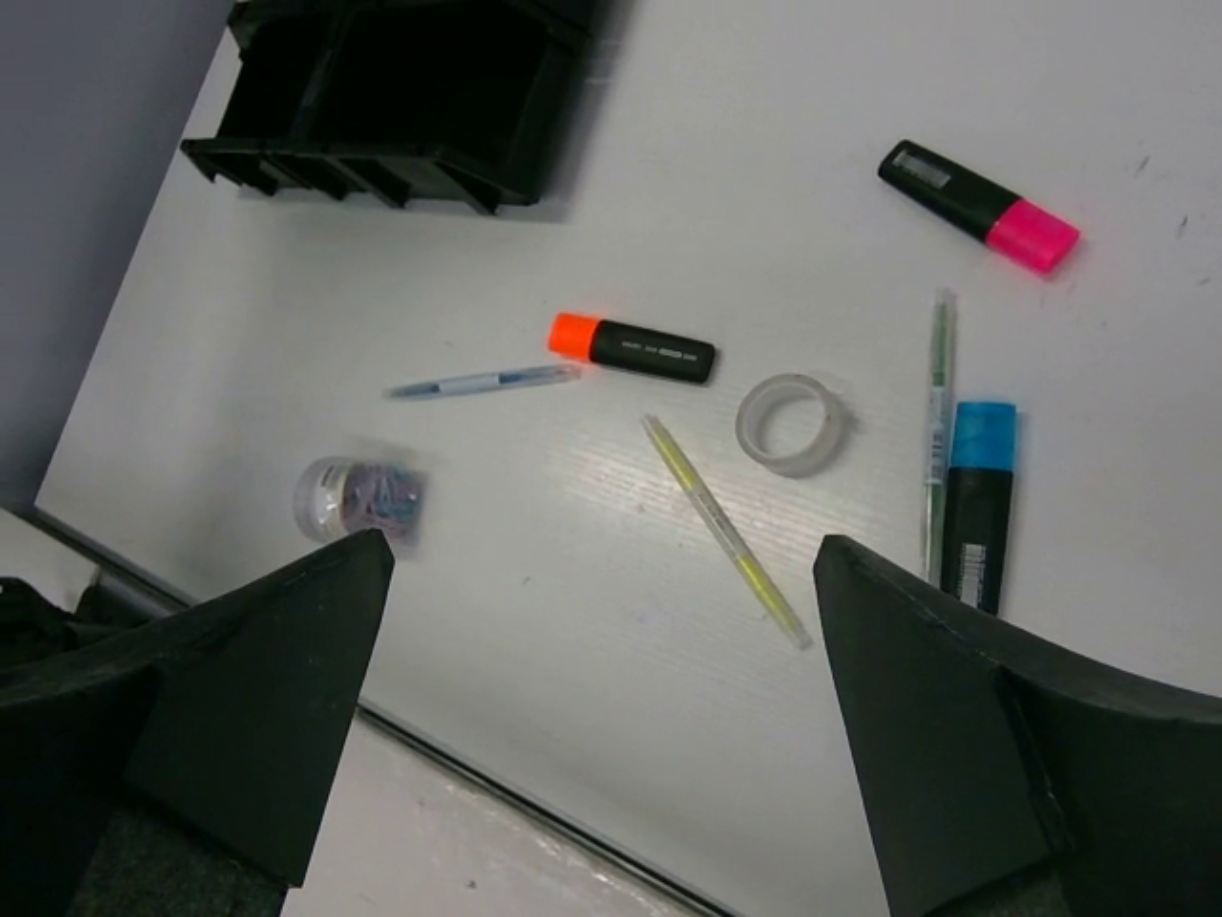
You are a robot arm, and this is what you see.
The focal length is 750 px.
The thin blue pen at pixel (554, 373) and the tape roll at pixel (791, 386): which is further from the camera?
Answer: thin blue pen
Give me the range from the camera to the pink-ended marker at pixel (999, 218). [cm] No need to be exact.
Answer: 36
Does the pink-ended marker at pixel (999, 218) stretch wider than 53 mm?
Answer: No.
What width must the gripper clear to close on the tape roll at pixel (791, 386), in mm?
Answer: 53
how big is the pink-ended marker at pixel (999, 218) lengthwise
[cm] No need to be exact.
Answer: 10
